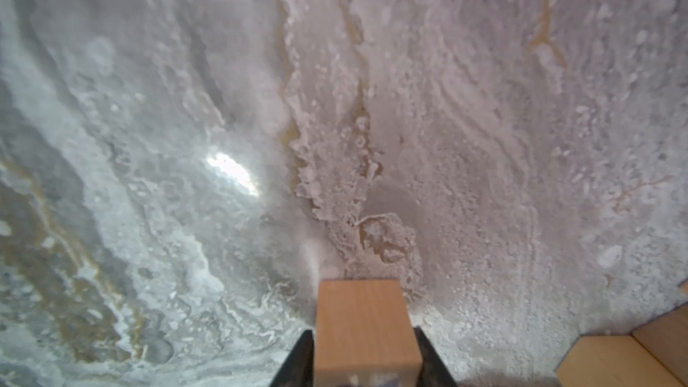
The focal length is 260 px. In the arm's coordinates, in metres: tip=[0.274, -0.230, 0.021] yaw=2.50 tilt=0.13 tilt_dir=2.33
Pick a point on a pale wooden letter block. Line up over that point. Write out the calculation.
Pale wooden letter block: pixel (363, 319)
Spot straight below the gripper: (363, 341)
Offset right in the picture: about 0.000 m
Offset up in the picture: about 0.019 m
Picture right, in the arm's axes = (cos(yaw), sin(yaw)) = (cos(2.50), sin(2.50)) = (-0.801, 0.598)
Picture up, in the arm's axes = (-sin(yaw), cos(yaw)) = (-0.598, -0.801)
Move = offset right * picture right + offset up * picture up = 0.000 * (-0.801, 0.598) + 0.019 * (-0.598, -0.801) = (-0.011, -0.015) m
Target = tip + move = (0.274, -0.230) + (-0.011, -0.015) = (0.263, -0.245) m
Length of the move = sqrt((-0.011)^2 + (-0.015)^2) = 0.019 m
Lined up already (within 0.02 m)? 0.019 < 0.02, so yes
